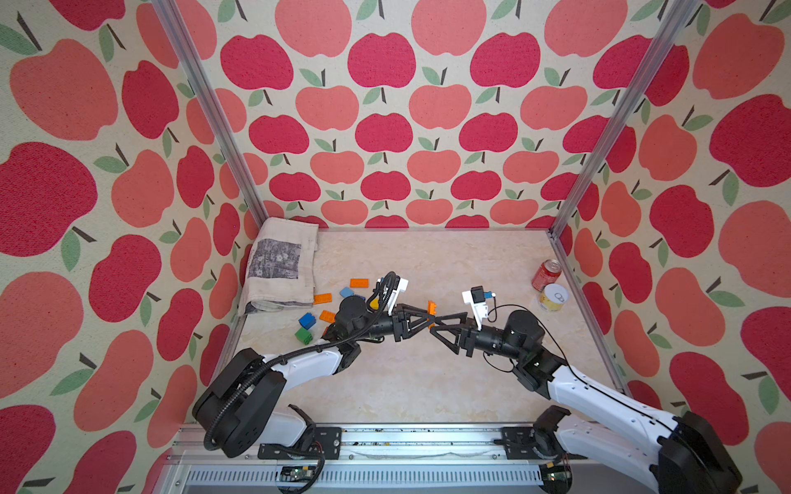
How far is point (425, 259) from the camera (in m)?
1.150
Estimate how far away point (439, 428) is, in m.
0.788
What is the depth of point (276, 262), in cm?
105.6
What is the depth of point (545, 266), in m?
0.978
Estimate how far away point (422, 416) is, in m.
0.793
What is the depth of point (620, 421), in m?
0.477
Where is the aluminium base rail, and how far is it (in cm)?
(373, 458), 72.9 cm
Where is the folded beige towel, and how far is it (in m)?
(279, 274), 1.019 m
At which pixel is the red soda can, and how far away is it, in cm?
(547, 273), 96.8 cm
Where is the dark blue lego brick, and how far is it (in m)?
(307, 320), 0.952 m
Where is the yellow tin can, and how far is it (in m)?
(553, 296), 0.961 m
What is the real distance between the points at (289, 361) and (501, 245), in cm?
92.6
